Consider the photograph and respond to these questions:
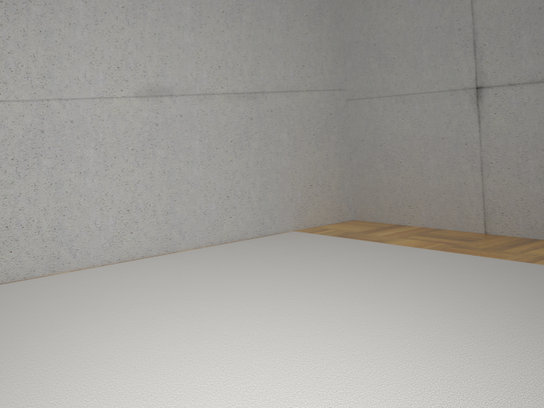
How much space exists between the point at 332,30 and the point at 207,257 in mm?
2459

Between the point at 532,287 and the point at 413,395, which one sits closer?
the point at 413,395

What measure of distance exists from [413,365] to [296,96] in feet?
12.0

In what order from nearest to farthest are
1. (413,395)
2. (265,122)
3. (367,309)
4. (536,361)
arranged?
(413,395) → (536,361) → (367,309) → (265,122)

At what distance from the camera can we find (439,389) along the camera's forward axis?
248cm

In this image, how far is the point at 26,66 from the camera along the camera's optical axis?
4.61 m

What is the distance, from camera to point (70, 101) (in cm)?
481

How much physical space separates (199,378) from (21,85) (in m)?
2.76

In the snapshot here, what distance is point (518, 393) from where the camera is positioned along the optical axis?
242cm

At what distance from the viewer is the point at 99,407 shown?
248cm

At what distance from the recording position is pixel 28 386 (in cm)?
271

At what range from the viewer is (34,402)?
2.55 meters

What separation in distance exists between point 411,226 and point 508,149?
3.71 feet

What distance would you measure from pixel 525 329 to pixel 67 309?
7.53ft

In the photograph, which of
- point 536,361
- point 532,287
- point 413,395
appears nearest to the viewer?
point 413,395

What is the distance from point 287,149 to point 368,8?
141 cm

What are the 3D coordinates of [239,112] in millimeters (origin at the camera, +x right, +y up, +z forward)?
(-259, 738, 5684)

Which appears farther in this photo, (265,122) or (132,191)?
(265,122)

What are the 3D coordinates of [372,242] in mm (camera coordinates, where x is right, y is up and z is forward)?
(744, -279, 5316)

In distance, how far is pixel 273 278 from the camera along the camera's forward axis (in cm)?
431

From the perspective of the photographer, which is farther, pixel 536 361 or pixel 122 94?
pixel 122 94

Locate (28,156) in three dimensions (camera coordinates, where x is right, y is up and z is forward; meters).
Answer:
(-1.63, 0.31, 4.66)

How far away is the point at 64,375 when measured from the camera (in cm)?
281
